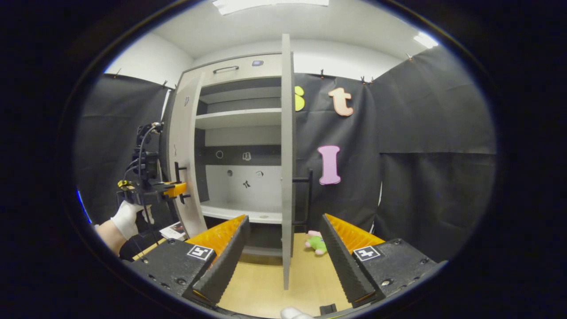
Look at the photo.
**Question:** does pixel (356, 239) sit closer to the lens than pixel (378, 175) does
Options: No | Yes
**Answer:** Yes

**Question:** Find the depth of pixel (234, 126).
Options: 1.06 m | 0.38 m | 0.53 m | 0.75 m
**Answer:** 0.75 m

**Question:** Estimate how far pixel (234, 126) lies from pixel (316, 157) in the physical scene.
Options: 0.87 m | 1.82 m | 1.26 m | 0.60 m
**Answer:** 0.60 m

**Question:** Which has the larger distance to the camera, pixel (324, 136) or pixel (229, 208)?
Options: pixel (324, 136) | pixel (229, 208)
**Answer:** pixel (324, 136)

